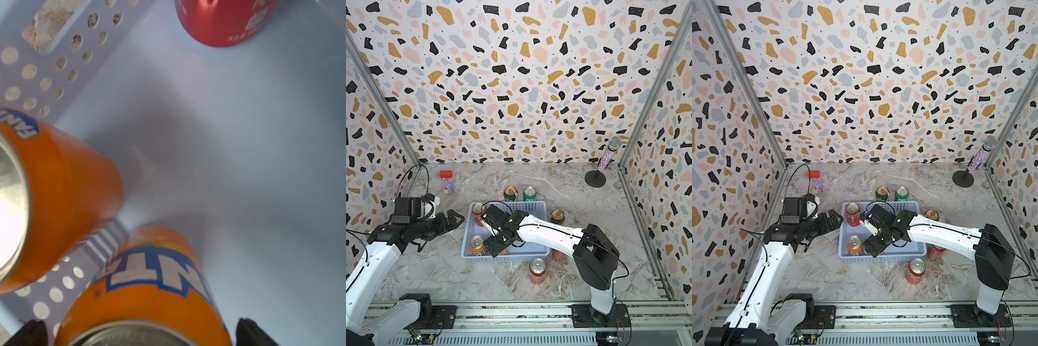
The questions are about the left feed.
[request] tool tip to the orange can seen at (148,297), in tool frame
Use millimetres. Leave out the unit. Positive means right and up and forward.
[reply] [2, 31, -11]
